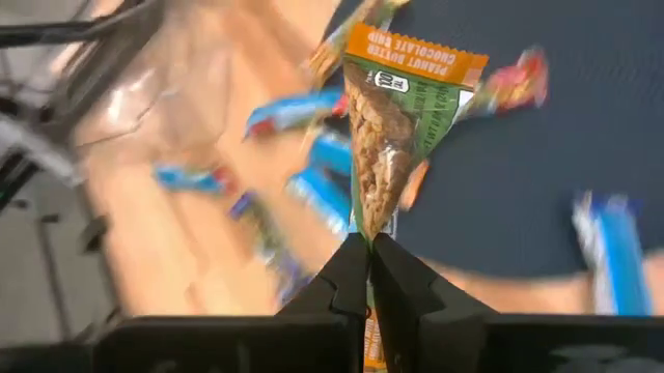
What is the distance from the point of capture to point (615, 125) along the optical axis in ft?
0.839

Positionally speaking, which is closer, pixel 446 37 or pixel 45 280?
pixel 446 37

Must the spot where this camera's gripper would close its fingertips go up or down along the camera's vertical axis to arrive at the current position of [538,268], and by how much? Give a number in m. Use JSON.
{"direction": "down", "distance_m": 0.044}

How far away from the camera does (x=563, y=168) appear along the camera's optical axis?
0.265 metres

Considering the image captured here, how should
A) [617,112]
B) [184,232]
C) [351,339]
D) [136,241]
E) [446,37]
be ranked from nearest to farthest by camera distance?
[351,339]
[617,112]
[446,37]
[184,232]
[136,241]

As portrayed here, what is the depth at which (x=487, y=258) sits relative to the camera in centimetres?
27.6

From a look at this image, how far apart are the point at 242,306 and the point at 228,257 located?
0.057 m

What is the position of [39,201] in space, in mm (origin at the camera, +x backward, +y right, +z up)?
(-567, -498, -21)

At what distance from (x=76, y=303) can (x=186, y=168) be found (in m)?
0.270

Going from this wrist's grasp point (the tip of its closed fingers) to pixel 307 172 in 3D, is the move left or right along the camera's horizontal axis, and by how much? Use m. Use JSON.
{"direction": "left", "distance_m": 0.037}

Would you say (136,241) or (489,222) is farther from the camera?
(136,241)

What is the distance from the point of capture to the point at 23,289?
53.7 cm

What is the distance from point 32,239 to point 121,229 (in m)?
0.220

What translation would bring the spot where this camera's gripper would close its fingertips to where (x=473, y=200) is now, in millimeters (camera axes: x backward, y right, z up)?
(-179, 109, 9)

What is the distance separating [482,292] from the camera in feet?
0.900

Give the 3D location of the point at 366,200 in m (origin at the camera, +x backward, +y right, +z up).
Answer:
(-0.105, 0.010, -0.004)

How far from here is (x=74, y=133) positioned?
56.2 centimetres

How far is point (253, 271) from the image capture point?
0.369m

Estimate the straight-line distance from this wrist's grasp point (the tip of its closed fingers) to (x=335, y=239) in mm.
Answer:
229

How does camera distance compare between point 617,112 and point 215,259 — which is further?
point 215,259

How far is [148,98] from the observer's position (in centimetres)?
49.7

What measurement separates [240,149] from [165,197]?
0.429 ft

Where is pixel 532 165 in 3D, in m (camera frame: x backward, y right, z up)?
(-0.275, 0.163, 0.019)

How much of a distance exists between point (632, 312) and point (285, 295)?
26.5 centimetres

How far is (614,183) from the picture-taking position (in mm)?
250

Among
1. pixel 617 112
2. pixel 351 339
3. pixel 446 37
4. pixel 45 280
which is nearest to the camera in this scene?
pixel 351 339

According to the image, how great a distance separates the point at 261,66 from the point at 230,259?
0.237 meters
